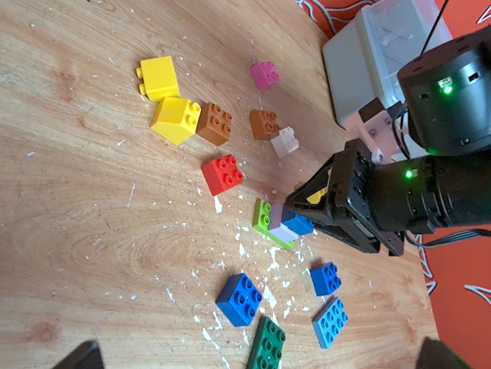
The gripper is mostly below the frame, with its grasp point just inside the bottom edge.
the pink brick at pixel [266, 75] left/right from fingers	1.3 centimeters to the right
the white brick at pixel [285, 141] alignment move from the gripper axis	3.9 centimeters to the right / 7.2 centimeters down
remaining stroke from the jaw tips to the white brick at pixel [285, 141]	34.7 centimeters
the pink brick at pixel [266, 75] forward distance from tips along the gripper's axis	40.1 centimeters
